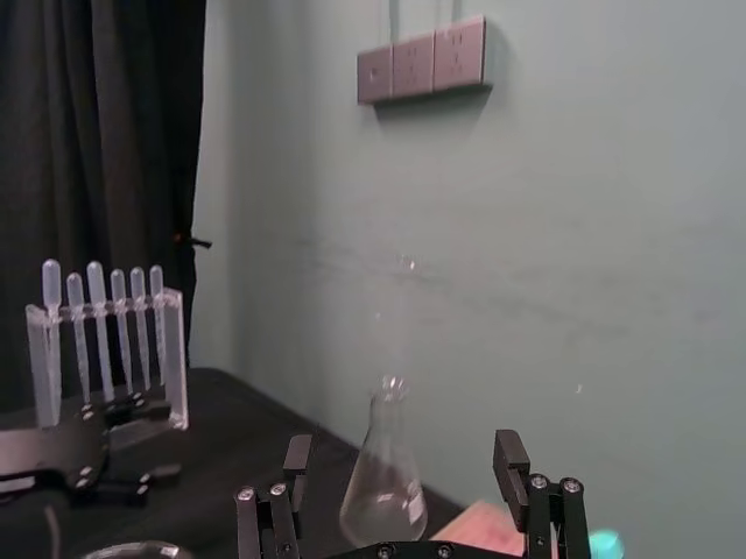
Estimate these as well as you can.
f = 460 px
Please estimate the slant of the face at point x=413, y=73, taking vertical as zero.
2°
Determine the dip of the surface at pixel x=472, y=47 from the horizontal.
88°
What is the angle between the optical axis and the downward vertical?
79°
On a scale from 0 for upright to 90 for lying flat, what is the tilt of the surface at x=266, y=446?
90°
